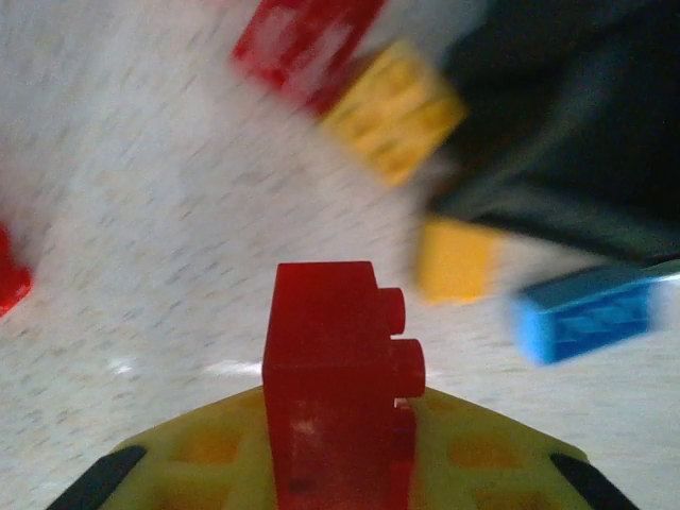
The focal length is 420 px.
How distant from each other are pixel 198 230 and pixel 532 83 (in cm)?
12.4

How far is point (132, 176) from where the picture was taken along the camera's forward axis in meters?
0.150

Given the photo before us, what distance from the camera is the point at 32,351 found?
163 mm

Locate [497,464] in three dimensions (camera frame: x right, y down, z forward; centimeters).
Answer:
(2.6, 3.4, 6.7)

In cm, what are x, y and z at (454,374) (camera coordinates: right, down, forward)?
(5.9, 6.2, 21.2)

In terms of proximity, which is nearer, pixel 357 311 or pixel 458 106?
pixel 357 311

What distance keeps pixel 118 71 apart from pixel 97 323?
0.096 meters

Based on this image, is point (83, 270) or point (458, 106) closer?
point (458, 106)

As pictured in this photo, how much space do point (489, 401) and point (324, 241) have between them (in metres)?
0.132

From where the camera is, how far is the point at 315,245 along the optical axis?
6.83 inches

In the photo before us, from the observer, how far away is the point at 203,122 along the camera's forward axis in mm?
149

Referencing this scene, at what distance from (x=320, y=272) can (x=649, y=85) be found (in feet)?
0.563

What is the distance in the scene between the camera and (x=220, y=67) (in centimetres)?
14.4

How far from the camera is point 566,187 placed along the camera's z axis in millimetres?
141

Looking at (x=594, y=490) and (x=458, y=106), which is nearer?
(x=594, y=490)

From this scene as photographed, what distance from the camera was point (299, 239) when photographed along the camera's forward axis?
171mm

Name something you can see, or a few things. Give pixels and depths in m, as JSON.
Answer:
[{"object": "blue lego", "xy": [584, 313], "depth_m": 0.189}, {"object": "red lego", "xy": [332, 351], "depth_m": 0.069}]

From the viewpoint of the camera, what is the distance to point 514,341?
21.3 cm
